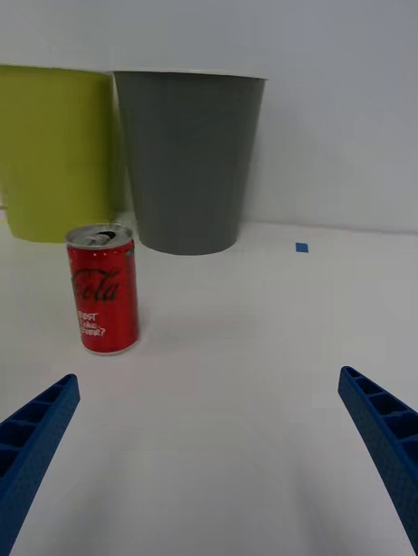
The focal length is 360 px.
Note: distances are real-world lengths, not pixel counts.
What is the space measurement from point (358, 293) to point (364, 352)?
0.120 metres

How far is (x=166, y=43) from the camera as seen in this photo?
53.9 centimetres

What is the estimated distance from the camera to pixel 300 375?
0.982 ft

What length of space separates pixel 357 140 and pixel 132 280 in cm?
46.6

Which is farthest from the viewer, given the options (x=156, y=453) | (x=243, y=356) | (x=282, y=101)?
(x=282, y=101)

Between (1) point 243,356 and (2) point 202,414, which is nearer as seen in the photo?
(2) point 202,414

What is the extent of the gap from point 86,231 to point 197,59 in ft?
1.315

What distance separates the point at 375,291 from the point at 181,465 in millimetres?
328

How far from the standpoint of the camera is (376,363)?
317 mm

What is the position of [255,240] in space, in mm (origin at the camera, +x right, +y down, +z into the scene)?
(75, -60, 575)

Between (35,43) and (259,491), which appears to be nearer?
(259,491)

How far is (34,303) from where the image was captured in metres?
0.381

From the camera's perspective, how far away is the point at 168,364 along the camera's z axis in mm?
304

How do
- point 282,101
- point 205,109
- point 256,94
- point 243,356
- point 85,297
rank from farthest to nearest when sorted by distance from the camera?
1. point 282,101
2. point 256,94
3. point 205,109
4. point 243,356
5. point 85,297

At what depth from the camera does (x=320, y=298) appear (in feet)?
1.368

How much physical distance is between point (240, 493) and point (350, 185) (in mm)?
539

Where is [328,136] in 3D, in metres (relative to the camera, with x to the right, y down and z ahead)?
(0.193, -0.229, 0.573)

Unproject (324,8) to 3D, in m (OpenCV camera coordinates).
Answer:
(0.160, -0.375, 0.492)

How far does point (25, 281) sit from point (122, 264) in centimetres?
21.1

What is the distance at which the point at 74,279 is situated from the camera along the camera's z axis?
27.9 cm

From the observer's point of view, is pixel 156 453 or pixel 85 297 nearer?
pixel 156 453

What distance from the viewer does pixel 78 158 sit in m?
0.489

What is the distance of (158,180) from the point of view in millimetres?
461
